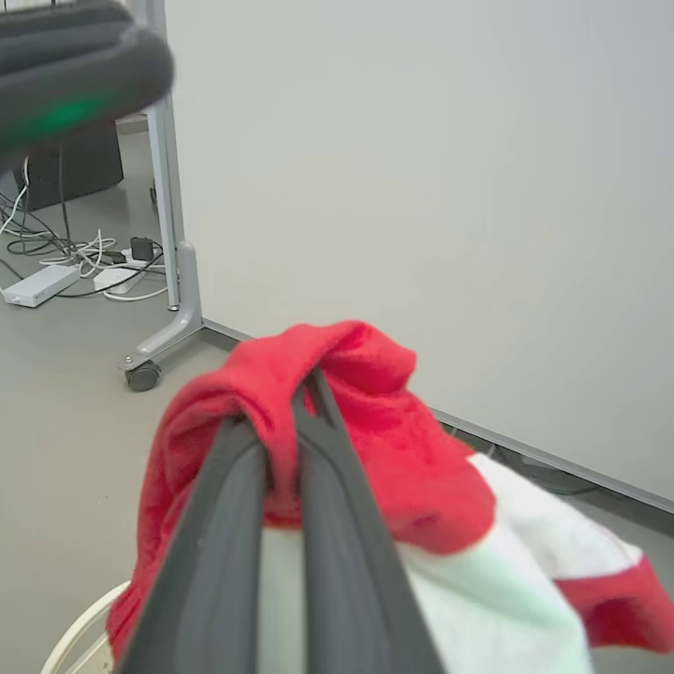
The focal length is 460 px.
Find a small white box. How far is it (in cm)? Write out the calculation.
Location: (54, 277)
Opposite edges: (10, 303), (76, 267)
Apparent size = sqrt((76 - 10)**2 + (303 - 267)**2) = 75 px
True size ~ 19.9 cm
Depth = focal length * true size / apparent size = 460 * 19.9 / 75 = 122.1 cm
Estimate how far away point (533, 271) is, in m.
0.554
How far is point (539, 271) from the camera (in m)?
0.551
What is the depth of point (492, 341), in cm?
62.5
